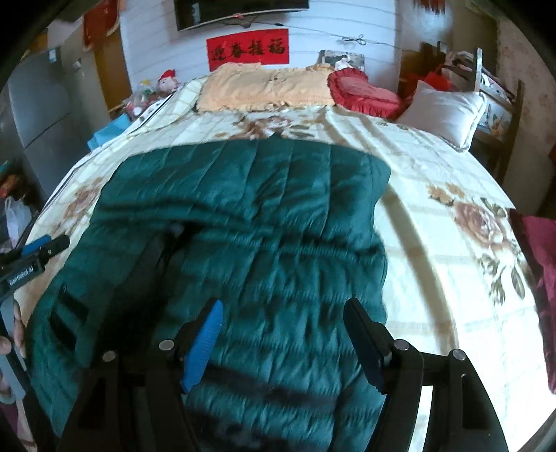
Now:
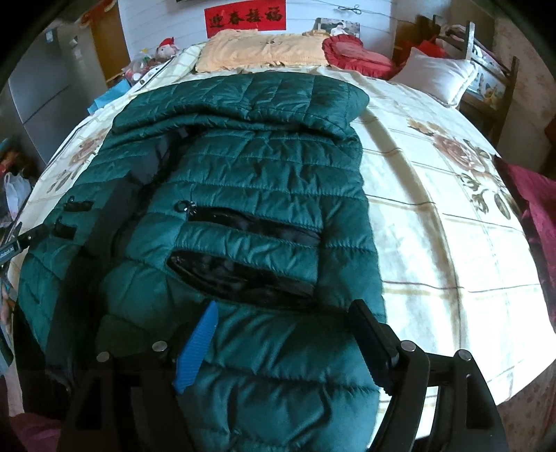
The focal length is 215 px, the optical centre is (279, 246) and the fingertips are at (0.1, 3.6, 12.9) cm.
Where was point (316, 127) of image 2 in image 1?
[336, 240]
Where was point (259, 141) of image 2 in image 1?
[267, 257]
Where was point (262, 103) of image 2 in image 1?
[271, 204]
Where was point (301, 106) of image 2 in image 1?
[319, 213]
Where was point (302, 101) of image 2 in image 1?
[319, 203]
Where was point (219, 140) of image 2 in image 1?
[220, 254]
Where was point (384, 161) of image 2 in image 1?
[407, 264]
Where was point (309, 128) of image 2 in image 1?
[328, 241]
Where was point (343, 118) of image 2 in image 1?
[368, 224]
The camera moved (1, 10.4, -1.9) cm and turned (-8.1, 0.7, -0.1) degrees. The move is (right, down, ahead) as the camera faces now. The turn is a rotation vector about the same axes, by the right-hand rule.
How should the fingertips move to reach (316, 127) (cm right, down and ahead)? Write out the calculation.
Same point in image 1: (336, 240)
Lens distortion: too large to triangulate
Estimated depth: about 21.6 cm
Right of the camera: about 4.1 cm
Down from the camera: about -13.7 cm
Offset = (right, down, depth) - fingertips = (4.1, -13.7, 21.6) - (0.1, 3.6, 12.9) = (4.0, -17.3, 8.7) cm
Would the fingertips close on that exact spot? no
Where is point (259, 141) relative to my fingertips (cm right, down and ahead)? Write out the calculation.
Same point in image 1: (267, 257)
Lens distortion: too large to triangulate
Estimated depth: about 22.6 cm
Right of the camera: about -2.4 cm
Down from the camera: about -12.2 cm
Offset = (right, down, depth) - fingertips = (-2.4, -12.2, 22.6) - (0.1, 3.6, 12.9) = (-2.5, -15.8, 9.7) cm
Would the fingertips close on that exact spot? no
